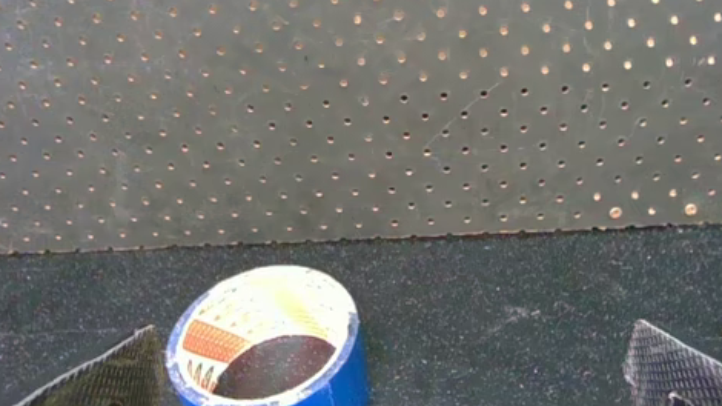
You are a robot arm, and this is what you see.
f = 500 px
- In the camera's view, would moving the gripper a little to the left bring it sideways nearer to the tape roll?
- Yes.
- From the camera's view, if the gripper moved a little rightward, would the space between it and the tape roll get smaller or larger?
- Larger.
